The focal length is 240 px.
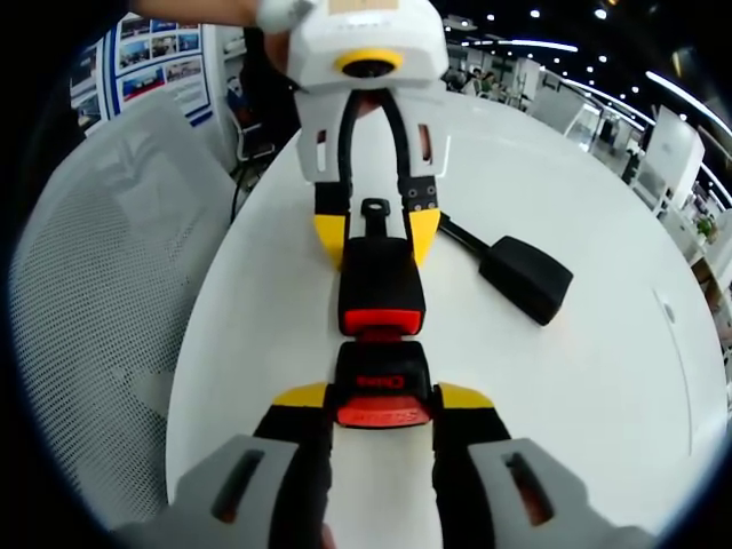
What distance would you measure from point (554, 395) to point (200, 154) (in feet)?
1.296

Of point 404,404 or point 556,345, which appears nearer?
point 404,404

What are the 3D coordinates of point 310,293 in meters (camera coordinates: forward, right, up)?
(0.171, -0.046, -0.010)

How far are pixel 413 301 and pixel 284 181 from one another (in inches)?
9.68

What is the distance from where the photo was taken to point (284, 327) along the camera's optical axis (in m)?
0.152

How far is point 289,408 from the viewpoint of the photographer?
7.9 centimetres

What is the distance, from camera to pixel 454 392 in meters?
0.091

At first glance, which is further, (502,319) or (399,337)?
(502,319)

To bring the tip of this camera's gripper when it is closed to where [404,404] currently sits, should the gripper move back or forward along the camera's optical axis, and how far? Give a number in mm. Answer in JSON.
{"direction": "back", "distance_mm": 29}

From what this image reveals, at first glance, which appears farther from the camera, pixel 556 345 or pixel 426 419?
pixel 556 345

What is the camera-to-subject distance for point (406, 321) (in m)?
0.132

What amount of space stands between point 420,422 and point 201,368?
144 mm

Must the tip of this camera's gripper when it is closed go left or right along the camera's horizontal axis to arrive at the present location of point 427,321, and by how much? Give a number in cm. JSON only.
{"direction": "right", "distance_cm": 3.1}

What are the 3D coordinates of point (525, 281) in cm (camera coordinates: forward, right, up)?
(14.9, 10.8, -0.2)

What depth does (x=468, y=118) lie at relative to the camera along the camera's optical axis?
1.903 feet

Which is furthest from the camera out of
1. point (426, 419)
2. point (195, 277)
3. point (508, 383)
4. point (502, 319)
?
point (195, 277)

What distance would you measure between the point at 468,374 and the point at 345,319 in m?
0.082

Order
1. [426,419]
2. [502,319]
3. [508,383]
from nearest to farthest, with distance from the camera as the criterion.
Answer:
[426,419], [508,383], [502,319]

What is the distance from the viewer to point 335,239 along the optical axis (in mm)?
161

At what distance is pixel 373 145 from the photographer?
1.165 feet

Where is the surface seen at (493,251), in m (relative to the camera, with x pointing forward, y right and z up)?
(0.172, 0.093, 0.022)

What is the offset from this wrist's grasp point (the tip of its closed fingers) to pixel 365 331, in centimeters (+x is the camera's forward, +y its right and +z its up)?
(0.8, -0.9, 3.3)

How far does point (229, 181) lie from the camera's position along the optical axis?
0.239 metres

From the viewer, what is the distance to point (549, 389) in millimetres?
121

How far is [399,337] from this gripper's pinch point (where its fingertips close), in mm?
32

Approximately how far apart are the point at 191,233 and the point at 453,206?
0.276 metres

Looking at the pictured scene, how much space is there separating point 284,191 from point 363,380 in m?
0.242
